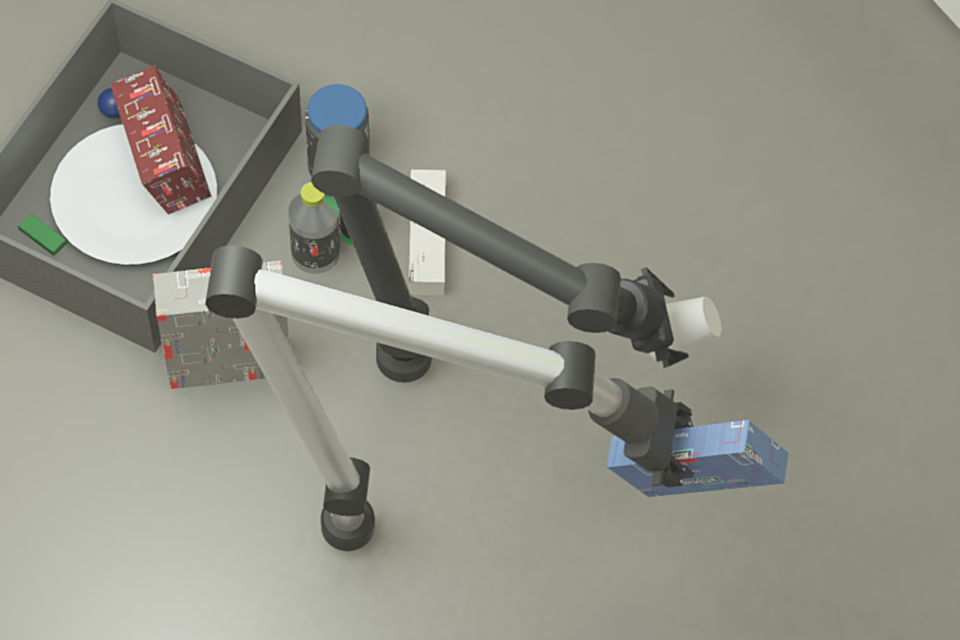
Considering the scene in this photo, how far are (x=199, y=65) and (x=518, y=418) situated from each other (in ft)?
2.228

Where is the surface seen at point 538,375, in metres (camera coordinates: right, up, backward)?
(0.062, -0.059, -2.291)

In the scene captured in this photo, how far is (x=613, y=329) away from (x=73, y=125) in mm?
913

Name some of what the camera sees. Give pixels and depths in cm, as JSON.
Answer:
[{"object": "block", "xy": [42, 234], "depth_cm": 292.1}]

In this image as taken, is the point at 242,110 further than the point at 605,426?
Yes

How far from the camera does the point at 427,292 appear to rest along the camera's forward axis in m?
2.914

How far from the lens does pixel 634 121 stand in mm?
3070

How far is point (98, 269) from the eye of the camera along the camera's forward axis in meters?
2.914

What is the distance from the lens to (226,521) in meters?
2.752

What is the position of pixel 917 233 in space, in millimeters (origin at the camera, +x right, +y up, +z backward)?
(611, 121, -3002)

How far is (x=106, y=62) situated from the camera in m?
3.054

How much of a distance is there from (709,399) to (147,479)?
747mm

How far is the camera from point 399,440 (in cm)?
281.7

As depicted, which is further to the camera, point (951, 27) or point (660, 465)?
point (951, 27)

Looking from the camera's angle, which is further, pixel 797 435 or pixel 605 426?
pixel 797 435

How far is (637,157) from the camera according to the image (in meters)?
3.041

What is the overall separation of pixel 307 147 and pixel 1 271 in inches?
17.50

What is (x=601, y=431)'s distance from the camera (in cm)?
283.6
